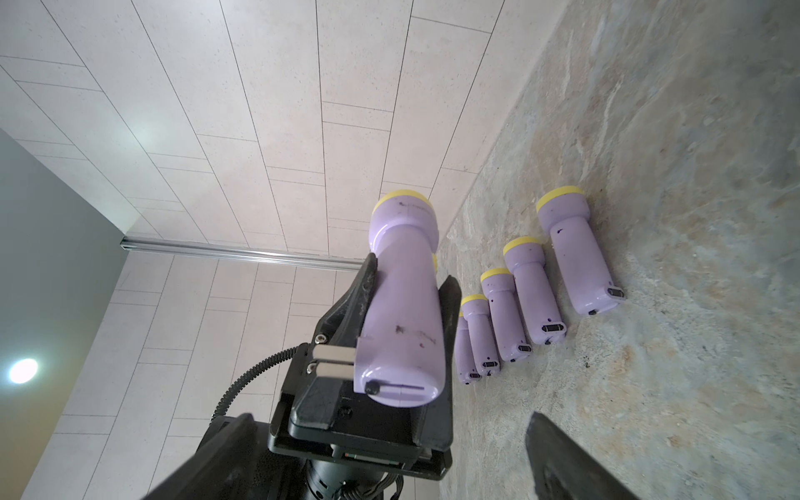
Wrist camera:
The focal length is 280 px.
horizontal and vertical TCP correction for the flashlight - right by 0.7 centimetres, then up by 0.8 centimetres
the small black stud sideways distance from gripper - left by 0.8 centimetres
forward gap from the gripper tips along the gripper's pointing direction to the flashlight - 5.0 centimetres
